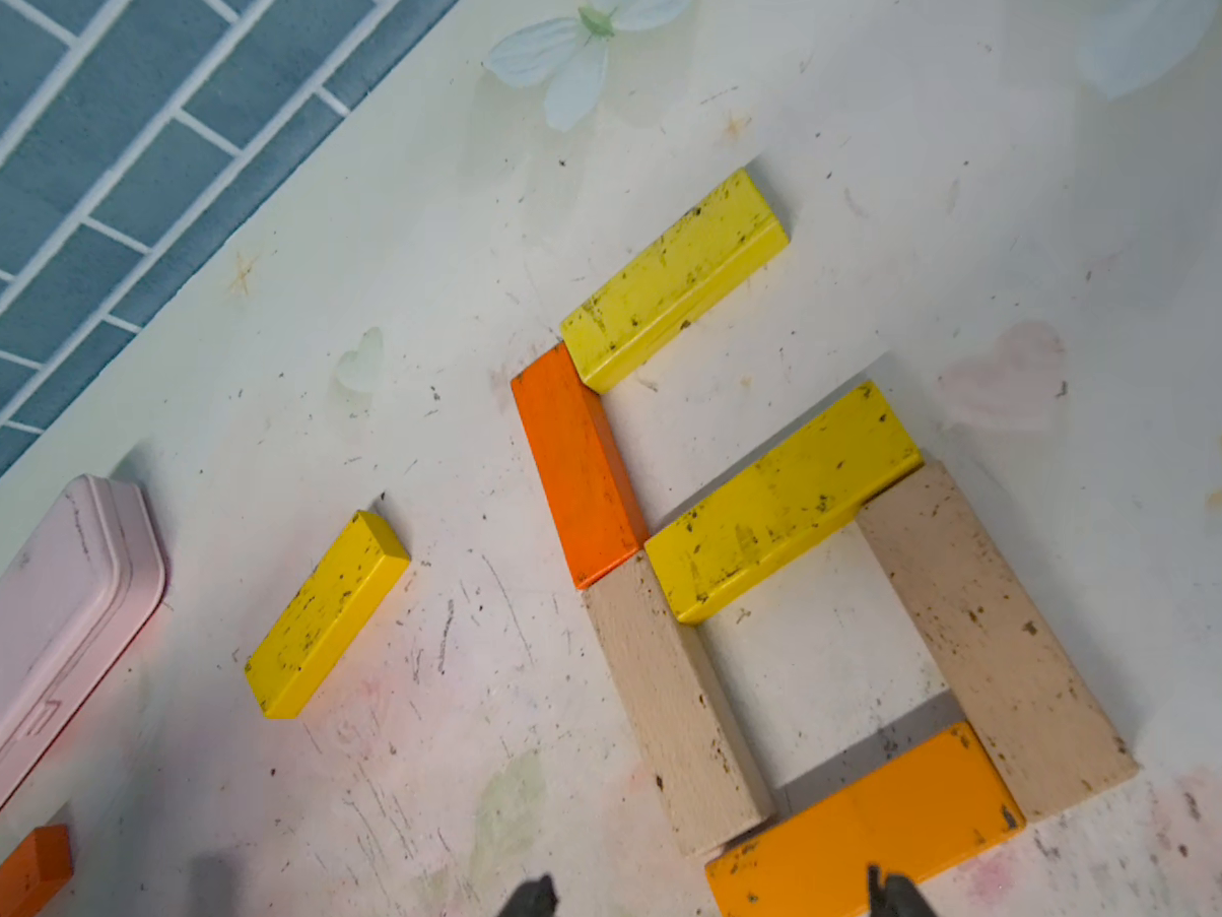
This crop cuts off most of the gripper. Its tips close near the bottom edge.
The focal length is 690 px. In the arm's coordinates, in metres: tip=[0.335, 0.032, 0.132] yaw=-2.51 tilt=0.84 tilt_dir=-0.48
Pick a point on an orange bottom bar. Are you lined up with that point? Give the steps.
Orange bottom bar: pixel (861, 844)
Spot straight below the gripper: (872, 817)
Error right in the image ≈ -0.004 m
Error up in the image ≈ -0.006 m
Image right, in the arm's axes = (cos(yaw), sin(yaw)) = (cos(-2.51), sin(-2.51)) = (-0.807, -0.590)
Image up, in the arm's axes = (-sin(yaw), cos(yaw)) = (0.590, -0.807)
Move = error right * image right + error up * image up = -0.004 * (-0.807, -0.590) + (-0.006) * (0.590, -0.807) = (0.000, 0.007) m
Goal = tip + move = (0.335, 0.032) + (0.000, 0.007) = (0.335, 0.039) m
Distance to move = sqrt(0.000^2 + 0.007^2) = 0.007 m
Lined up (within 0.02 m)? 0.007 < 0.02, so yes
